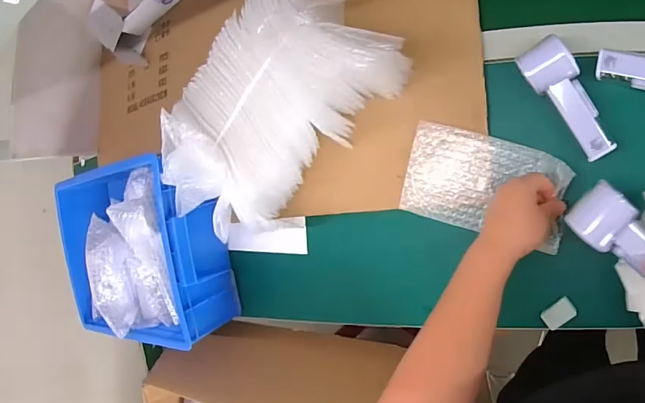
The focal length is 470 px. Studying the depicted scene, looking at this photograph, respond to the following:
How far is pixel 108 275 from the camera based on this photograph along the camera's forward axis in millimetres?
691

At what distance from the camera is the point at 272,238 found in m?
0.739

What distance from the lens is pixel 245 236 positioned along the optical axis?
2.552ft

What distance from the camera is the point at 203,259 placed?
715mm

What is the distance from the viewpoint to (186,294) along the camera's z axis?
0.685 metres

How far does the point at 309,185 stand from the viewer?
68.8 centimetres
